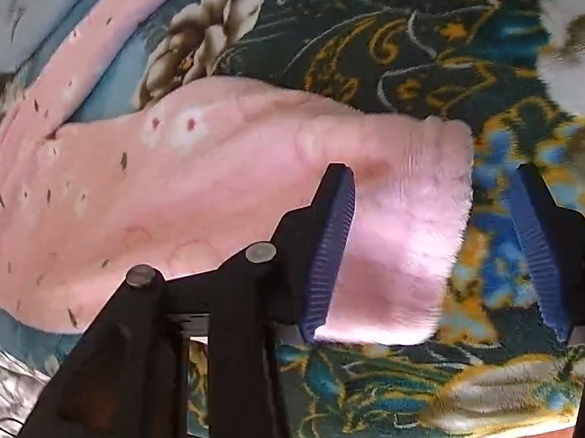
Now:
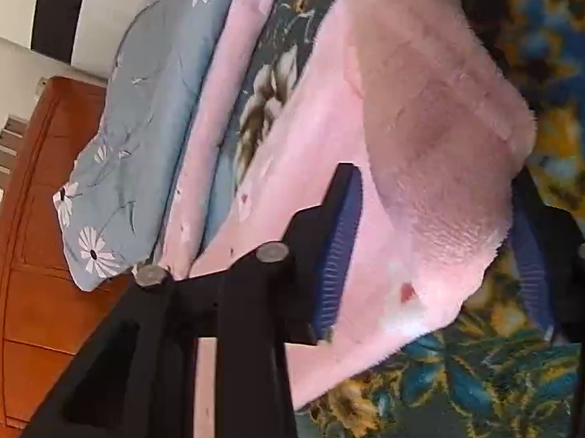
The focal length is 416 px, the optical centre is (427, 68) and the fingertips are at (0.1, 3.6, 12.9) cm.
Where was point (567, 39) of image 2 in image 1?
[511, 188]
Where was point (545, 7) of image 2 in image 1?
[509, 151]
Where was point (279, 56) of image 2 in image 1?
out of view
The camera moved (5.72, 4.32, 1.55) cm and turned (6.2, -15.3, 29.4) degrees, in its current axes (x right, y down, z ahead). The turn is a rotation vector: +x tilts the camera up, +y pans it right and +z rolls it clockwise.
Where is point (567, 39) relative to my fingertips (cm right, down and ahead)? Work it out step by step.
Same point in image 1: (511, 188)
Lens distortion: small
Corrected for the turn = (511, 188) rotated by (-6.2, 15.3, -29.4) degrees = (707, 157)
Disparity in x = 707 − 567 = 140 px
Pixels from centre = 707 − 427 = 280 px
Depth = (focal length × move right − pixels from centre × move ahead) ÷ disparity = (416 × 5.72 − 280 × 1.55) ÷ 140 = (2379.52 − 434) ÷ 140 = 1945.52 ÷ 140 = 13.9 cm
Right of the camera ≈ 4.9 cm
Down from the camera ≈ -1.0 cm
Offset = (right, down, depth) − fingertips = (4.9, -1.0, 13.9) − (0.1, 3.6, 12.9) = (4.8, -4.6, 1.0) cm
Would closing now pinch that exact spot? no
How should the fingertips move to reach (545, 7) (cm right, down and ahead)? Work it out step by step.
Same point in image 1: (509, 151)
Lens distortion: small
Corrected for the turn = (509, 151) rotated by (-6.2, 15.3, -29.4) degrees = (681, 120)
Disparity in x = 681 − 545 = 136 px
Pixels from centre = 681 − 427 = 254 px
Depth = (focal length × move right − pixels from centre × move ahead) ÷ disparity = (416 × 5.72 − 254 × 1.55) ÷ 136 = (2379.52 − 393.7) ÷ 136 = 1985.82 ÷ 136 = 14.6 cm
Right of the camera ≈ 4.3 cm
Down from the camera ≈ -2.2 cm
Offset = (right, down, depth) − fingertips = (4.3, -2.2, 14.6) − (0.1, 3.6, 12.9) = (4.2, -5.8, 1.7) cm
Would closing now pinch that exact spot? no
